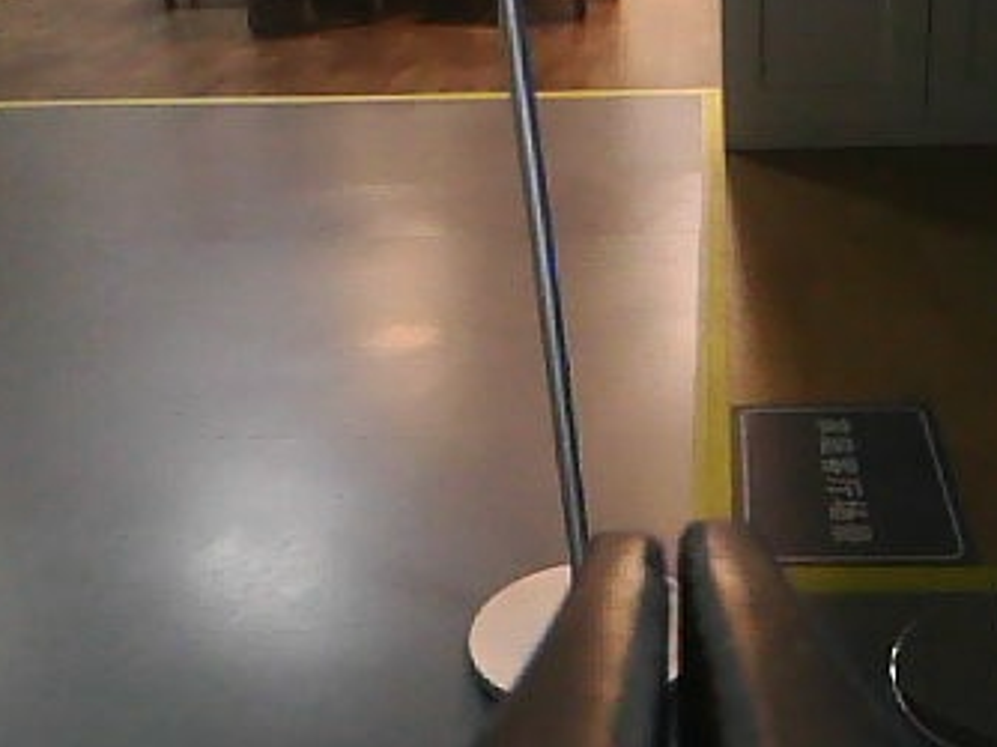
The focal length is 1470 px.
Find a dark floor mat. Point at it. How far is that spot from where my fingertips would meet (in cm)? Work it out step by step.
Where the fingertips would meet: pixel (664, 622), depth ≈ 12.0 cm
Dark floor mat: pixel (846, 485), depth ≈ 201.3 cm
Forward = object depth - fingertip depth = 201.3 - 12.0 = 189.3 cm
Right of the fingertips ≈ 25.3 cm
Down from the fingertips ≈ 28.7 cm
Distance = √(forward² + right² + down²) = √(189.3² + 25.3² + 28.7²) = 193.1 cm
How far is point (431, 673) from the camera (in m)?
1.668
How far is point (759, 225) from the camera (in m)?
3.005
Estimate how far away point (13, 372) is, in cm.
253.1
